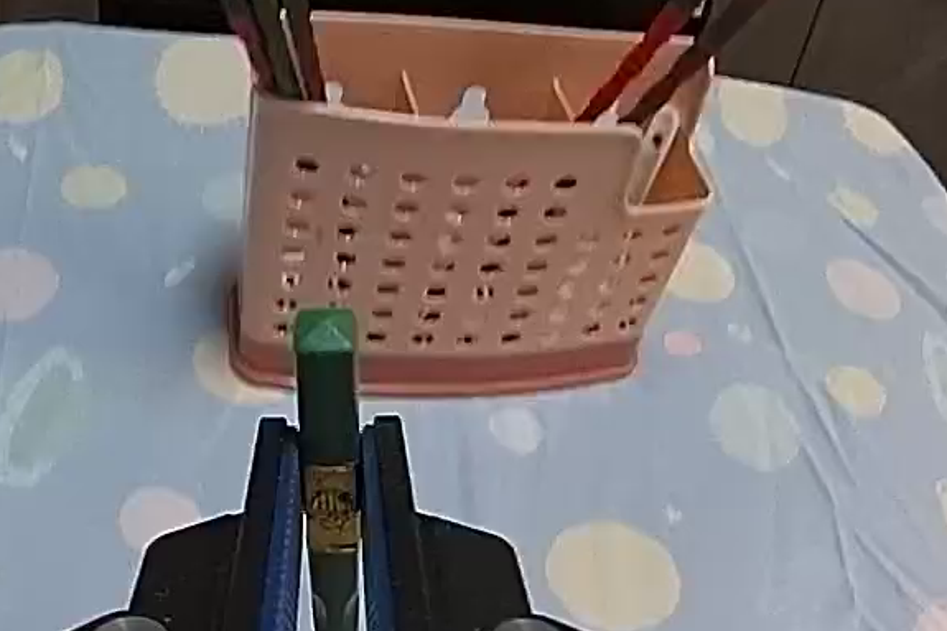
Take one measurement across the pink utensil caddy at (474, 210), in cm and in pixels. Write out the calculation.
True size ≈ 15.5 cm
Opposite edges: (461, 395), (489, 25)
Size in the image = sqrt((489 - 461)^2 + (395 - 25)^2) = 371 px
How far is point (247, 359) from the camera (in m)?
0.42
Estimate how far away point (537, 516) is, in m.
0.38
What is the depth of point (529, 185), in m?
0.35
